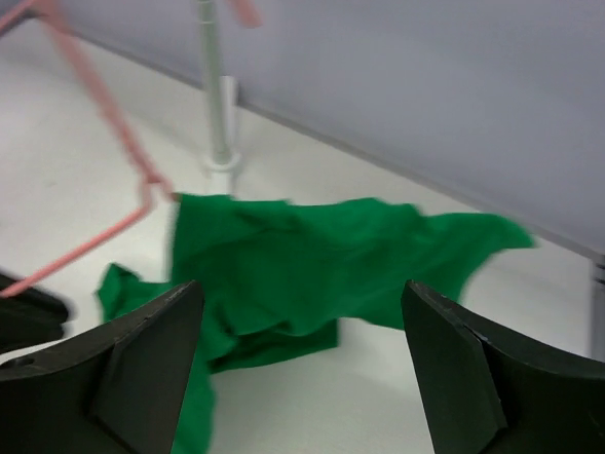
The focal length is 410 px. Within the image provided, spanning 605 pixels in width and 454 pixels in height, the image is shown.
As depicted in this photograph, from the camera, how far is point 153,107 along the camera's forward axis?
702 mm

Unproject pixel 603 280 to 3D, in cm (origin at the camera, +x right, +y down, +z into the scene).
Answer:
(47.7, 8.6, 63.5)

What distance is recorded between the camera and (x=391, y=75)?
607mm

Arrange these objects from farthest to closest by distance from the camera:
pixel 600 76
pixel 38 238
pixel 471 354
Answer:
pixel 38 238 > pixel 600 76 > pixel 471 354

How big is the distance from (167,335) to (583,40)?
1.855ft

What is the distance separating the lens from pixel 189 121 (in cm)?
69.7

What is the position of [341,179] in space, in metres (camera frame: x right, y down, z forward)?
(0.065, -0.079, 0.674)

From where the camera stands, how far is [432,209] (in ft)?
2.187

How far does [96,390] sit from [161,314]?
0.115 ft

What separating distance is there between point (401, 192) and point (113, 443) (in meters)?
0.637

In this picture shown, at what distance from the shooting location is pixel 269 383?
493mm

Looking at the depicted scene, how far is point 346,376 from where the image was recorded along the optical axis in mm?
509

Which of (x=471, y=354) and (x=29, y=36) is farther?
(x=29, y=36)

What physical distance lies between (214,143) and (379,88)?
0.269 m

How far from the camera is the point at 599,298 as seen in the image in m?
0.618

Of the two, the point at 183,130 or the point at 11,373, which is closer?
the point at 11,373

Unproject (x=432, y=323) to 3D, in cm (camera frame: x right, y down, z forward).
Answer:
(3.6, 2.7, 11.2)

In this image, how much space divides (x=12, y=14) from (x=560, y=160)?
3.153 feet

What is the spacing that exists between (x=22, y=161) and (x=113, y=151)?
132mm

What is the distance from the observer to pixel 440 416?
0.348ft

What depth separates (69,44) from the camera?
2.415 feet

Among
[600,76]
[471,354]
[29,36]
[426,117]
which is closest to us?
[471,354]
